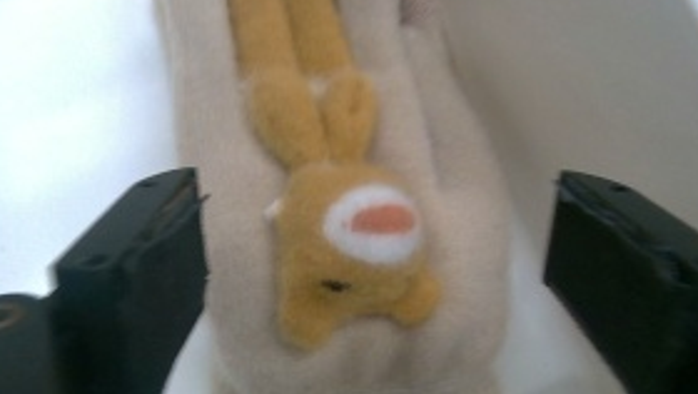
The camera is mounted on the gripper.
distance camera the beige glove located at [223, 145]
A rough figure will do. Tell me briefly.
Maybe 0.14 m.
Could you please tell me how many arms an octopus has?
An octopus has eight arms.
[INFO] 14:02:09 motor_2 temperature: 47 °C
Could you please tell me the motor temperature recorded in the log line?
47 °C
checking depth order, the surface at [3, 322] or the surface at [190, 43] nearer the camera? Tell me briefly.
Should be the surface at [3, 322].
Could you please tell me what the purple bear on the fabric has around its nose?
The bear is yellowish-brown, with a white muzzle.
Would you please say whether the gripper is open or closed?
It is open.
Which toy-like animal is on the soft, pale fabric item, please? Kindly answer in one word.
Bear
